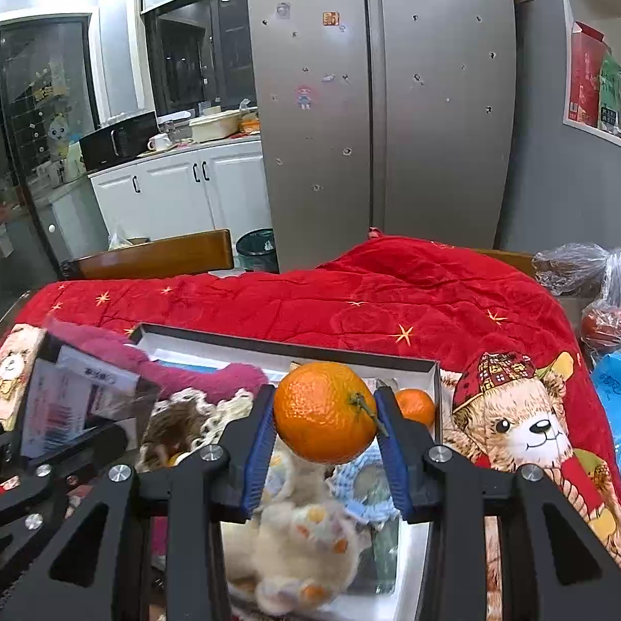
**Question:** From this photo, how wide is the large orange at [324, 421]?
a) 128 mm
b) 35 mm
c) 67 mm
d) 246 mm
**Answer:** b

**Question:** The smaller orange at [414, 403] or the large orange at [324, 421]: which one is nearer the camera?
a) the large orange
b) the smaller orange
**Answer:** a

